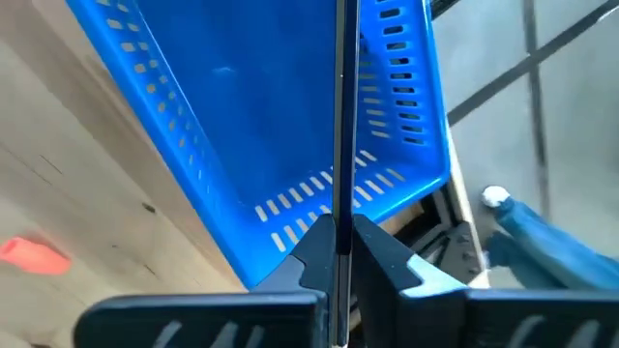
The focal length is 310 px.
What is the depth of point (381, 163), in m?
0.19
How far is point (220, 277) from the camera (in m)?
0.19
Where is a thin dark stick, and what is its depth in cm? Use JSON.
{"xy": [340, 207], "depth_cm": 10.0}
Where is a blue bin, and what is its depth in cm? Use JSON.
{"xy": [291, 127], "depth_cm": 17.7}
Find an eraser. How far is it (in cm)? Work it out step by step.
Location: (34, 253)
Opposite edges: (29, 271), (39, 243)
Size in pixels = sqrt((39 - 29)^2 + (271 - 243)^2) = 30 px
Real size: about 1.4 cm
Depth = focal length * real size / size in pixels = 310 * 1.4 / 30 = 14.5 cm
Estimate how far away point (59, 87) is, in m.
0.13
